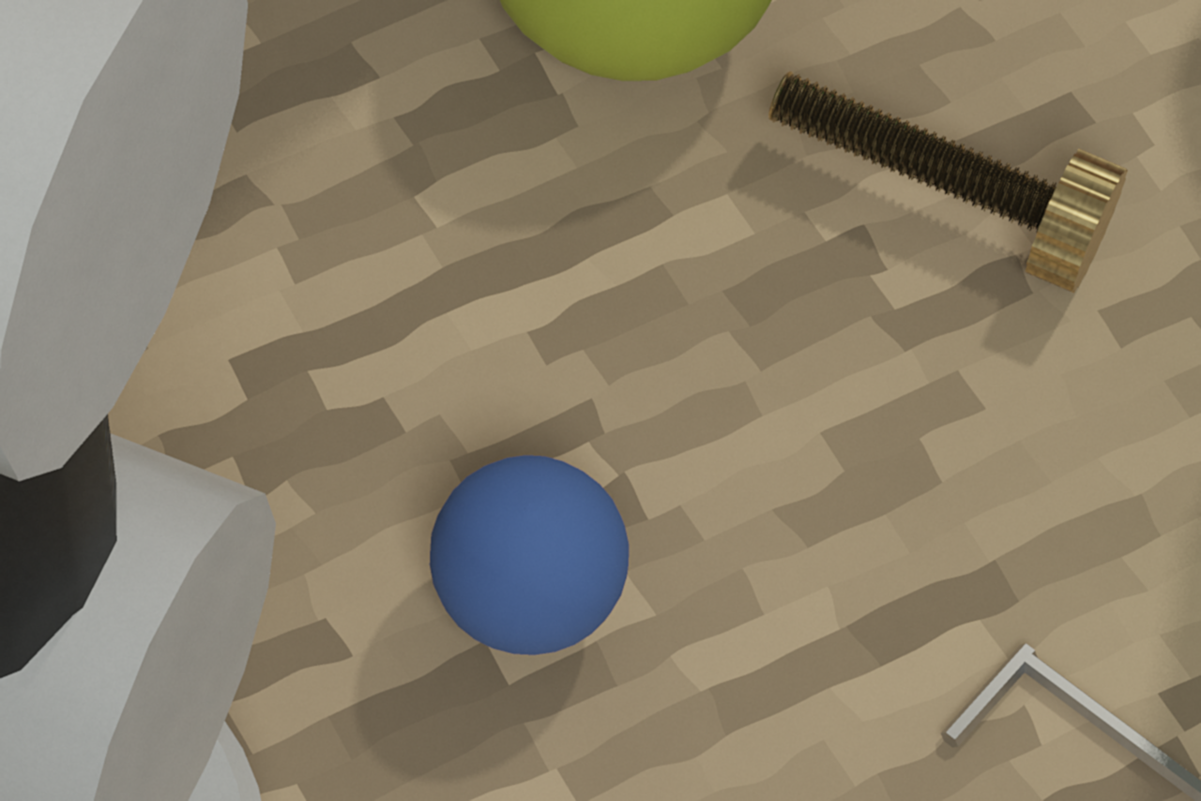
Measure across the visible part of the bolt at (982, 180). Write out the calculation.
Physical size ≈ 7.7 cm
Opposite edges: (775, 93), (1105, 232)
Size in pixels = √((1105 - 775)² + (232 - 93)²) = 358 px
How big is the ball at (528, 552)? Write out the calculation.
Physical size ≈ 3.9 cm
Opposite edges: (523, 654), (534, 456)
Size in pixels = √((534 - 523)² + (654 - 456)²) = 198 px
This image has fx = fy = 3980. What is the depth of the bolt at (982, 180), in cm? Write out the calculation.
Depth = focal length × physical size / size in pixels = 3980 × 7.7 / 358 = 85.6 cm
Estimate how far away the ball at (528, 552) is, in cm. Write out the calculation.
Depth = focal length × physical size / size in pixels = 3980 × 3.9 / 198 = 78.4 cm
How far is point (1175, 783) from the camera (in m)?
0.794
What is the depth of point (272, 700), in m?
0.796
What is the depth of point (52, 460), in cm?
53.0
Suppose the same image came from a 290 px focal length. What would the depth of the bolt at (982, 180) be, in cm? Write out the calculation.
Depth = focal length × physical size / size in pixels = 290 × 7.7 / 358 = 6.2 cm
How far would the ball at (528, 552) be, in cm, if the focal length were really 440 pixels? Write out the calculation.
Depth = focal length × physical size / size in pixels = 440 × 3.9 / 198 = 8.7 cm
